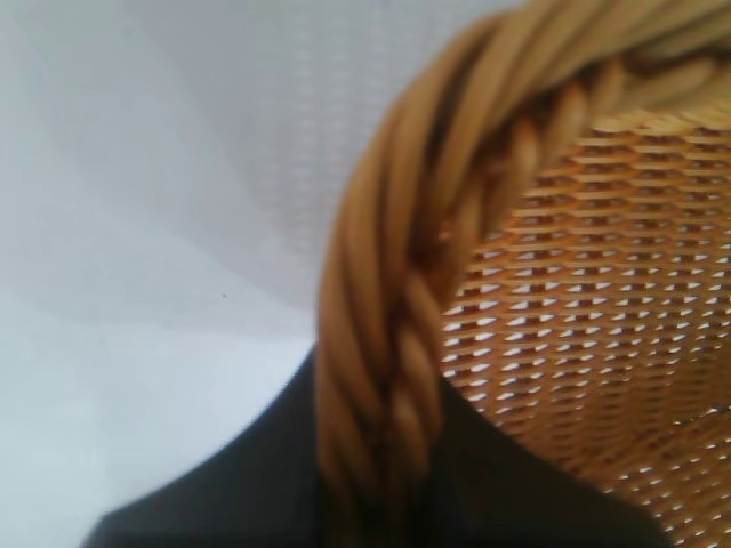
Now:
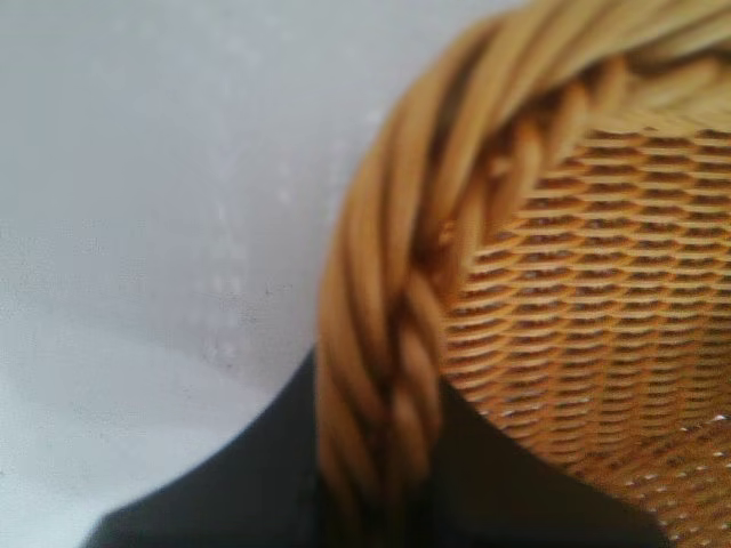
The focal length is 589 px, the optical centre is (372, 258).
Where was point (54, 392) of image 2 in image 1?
[98, 276]
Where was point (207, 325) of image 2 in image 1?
[236, 266]
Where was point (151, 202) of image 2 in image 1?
[238, 154]
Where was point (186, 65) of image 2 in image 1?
[305, 68]
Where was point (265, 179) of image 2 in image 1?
[323, 170]
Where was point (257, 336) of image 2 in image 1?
[268, 288]
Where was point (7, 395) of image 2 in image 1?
[61, 264]
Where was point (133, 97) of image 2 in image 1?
[260, 75]
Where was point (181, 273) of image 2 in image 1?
[235, 216]
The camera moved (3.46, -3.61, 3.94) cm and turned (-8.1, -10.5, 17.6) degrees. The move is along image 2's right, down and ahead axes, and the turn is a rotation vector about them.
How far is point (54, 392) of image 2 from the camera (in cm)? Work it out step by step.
Match in image 1: (98, 276)
Lens distortion: small
With the camera's turn undone = (98, 276) rotated by (8.1, 10.5, -17.6) degrees = (224, 256)
Shift in x = 224 − 54 = 170 px
Pixels from centre = 224 − 372 = -148 px
Depth = (focal length × move right − pixels from centre × move ahead) / shift = (589 × 3.46 − (-148) × 3.94) / 170 = (2037.94 − (-583.12)) / 170 = 2621.06 / 170 = 15.4 cm
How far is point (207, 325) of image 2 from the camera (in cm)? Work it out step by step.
Match in image 1: (236, 266)
Lens distortion: small
With the camera's turn undone = (236, 266) rotated by (8.1, 10.5, -17.6) degrees = (340, 208)
Shift in x = 340 − 207 = 133 px
Pixels from centre = 340 − 372 = -32 px
Depth = (focal length × move right − pixels from centre × move ahead) / shift = (589 × 3.46 − (-32) × 3.94) / 133 = (2037.94 − (-126.08)) / 133 = 2164.02 / 133 = 16.3 cm
